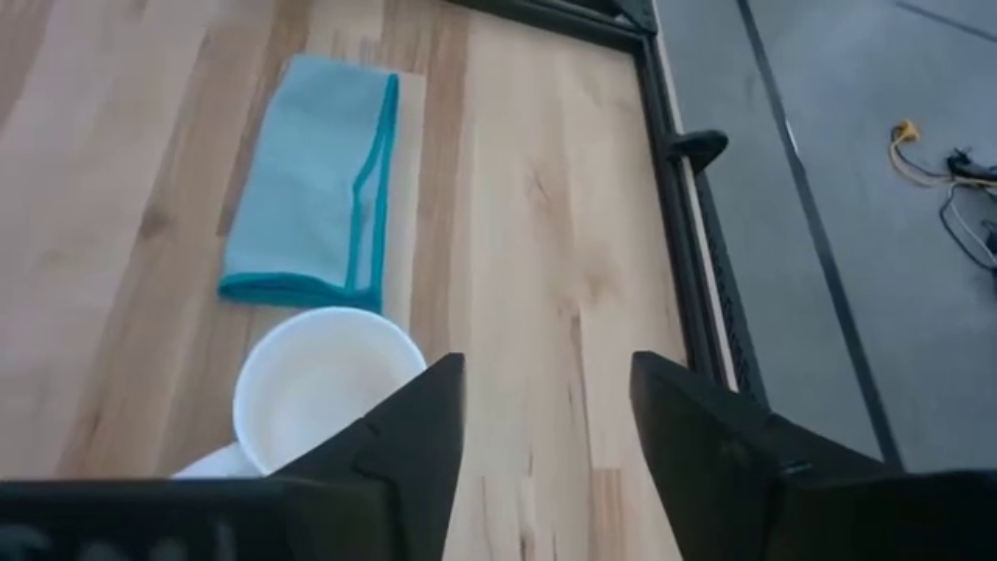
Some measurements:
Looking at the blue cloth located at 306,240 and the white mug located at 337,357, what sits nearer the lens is the white mug.
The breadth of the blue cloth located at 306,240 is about 0.093 m.
